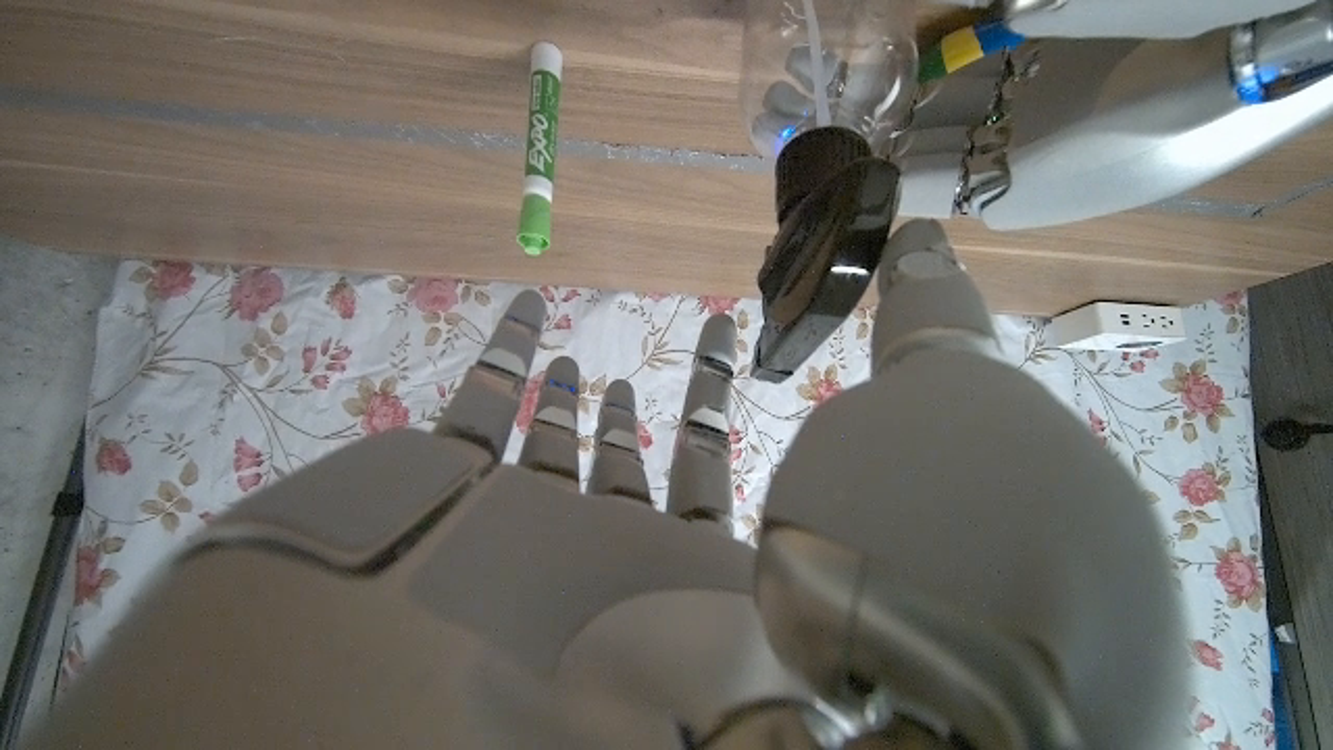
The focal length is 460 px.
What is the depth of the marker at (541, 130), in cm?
26.3
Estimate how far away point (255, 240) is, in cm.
49.7
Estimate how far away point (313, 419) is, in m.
0.556
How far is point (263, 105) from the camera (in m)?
0.320
